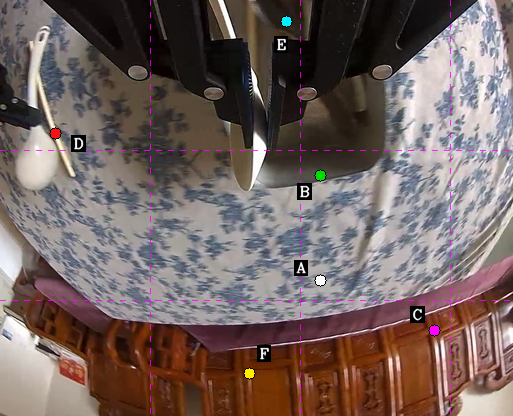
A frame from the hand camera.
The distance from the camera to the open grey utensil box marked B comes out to 204 mm.
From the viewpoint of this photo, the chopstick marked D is 218 mm away.
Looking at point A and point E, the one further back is point A.
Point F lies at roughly 969 mm from the camera.
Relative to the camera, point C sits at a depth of 864 mm.
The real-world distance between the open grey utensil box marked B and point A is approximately 261 mm.
